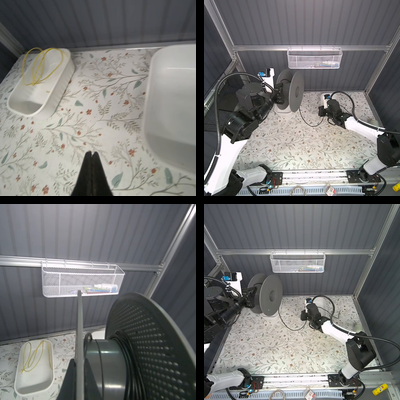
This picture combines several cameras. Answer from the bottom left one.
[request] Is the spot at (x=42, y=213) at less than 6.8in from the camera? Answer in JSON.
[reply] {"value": false}
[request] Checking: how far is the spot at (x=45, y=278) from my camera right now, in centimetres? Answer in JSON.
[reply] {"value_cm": 39.8}
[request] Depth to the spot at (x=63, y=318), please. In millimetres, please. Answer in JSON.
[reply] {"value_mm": 716}
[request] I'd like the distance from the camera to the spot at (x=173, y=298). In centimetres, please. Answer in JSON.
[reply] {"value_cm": 80.2}
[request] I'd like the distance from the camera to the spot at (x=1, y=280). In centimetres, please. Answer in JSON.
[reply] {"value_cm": 42.8}
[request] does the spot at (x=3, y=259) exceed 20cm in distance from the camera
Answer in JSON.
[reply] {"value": true}
